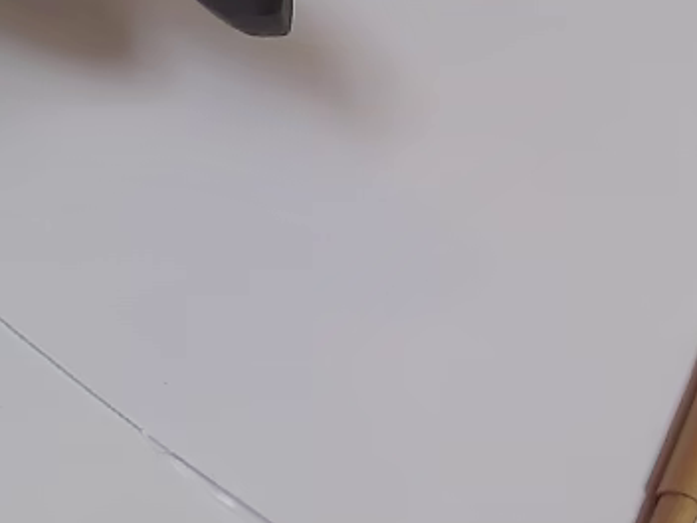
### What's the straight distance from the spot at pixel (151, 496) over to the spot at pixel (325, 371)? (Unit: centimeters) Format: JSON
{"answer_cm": 5.4}

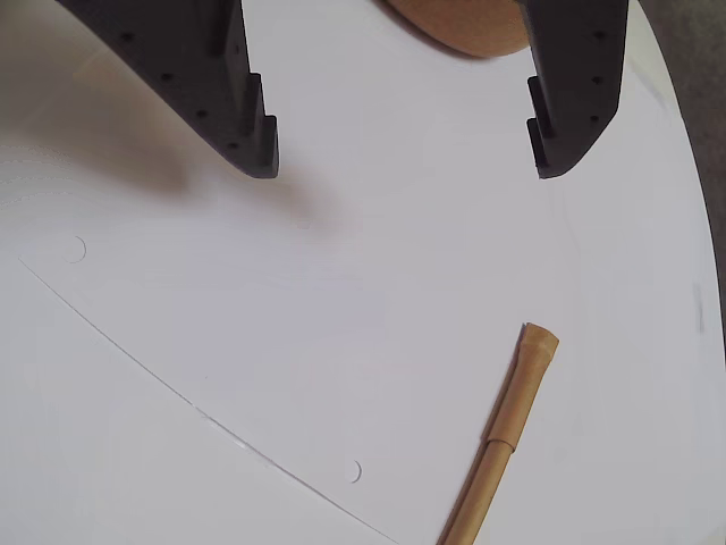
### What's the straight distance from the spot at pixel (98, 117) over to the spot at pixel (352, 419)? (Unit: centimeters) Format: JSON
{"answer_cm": 19.9}

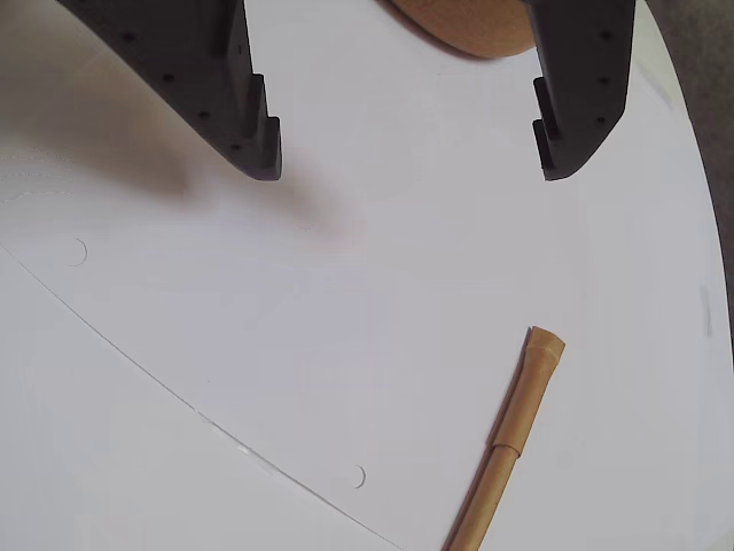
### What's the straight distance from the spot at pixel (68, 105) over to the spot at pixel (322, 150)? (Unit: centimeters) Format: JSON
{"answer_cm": 12.6}

